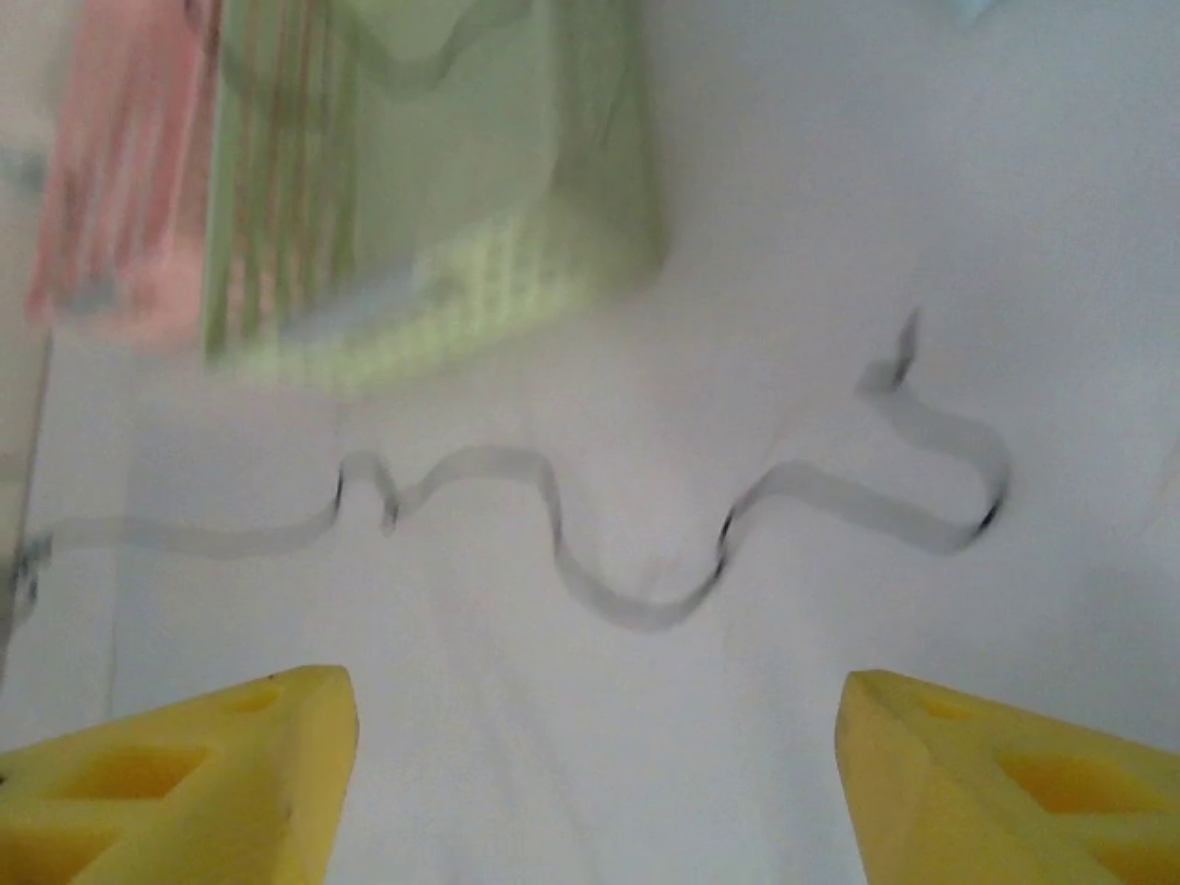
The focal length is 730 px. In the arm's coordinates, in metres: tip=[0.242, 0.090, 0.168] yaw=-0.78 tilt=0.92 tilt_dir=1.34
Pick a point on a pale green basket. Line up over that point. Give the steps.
Pale green basket: pixel (452, 148)
Spot straight below the gripper: (886, 674)
Offset right in the image ≈ -0.182 m
Offset up in the image ≈ 0.255 m
Image right, in the arm's axes = (cos(yaw), sin(yaw)) = (cos(-0.78), sin(-0.78)) = (0.711, -0.703)
Image up, in the arm's axes = (-sin(yaw), cos(yaw)) = (0.703, 0.711)
Move = offset right × image right + offset up × image up = -0.182 × (0.711, -0.703) + 0.255 × (0.703, 0.711) = (0.050, 0.309) m
Target = tip + move = (0.242, 0.090) + (0.050, 0.309) = (0.292, 0.399) m
Length of the move = √(0.050² + 0.309²) = 0.313 m
Lined up before the move (within 0.02 m)? 0.313 ≥ 0.02, so no
